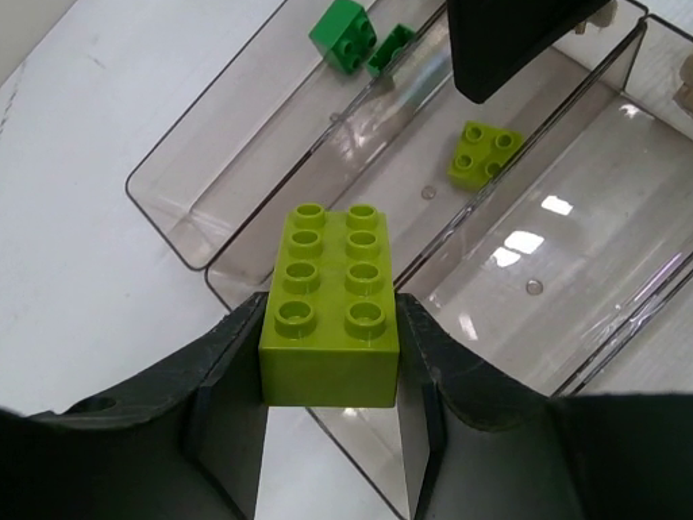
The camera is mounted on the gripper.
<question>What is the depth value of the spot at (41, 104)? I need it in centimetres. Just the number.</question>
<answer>41.1</answer>
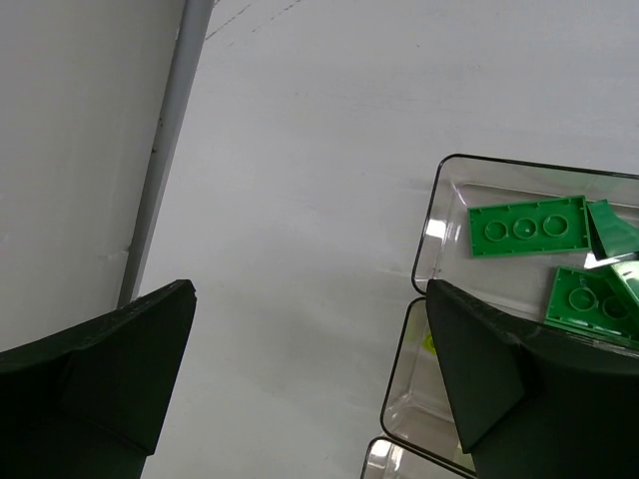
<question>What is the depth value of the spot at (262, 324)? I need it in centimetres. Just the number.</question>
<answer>31.9</answer>
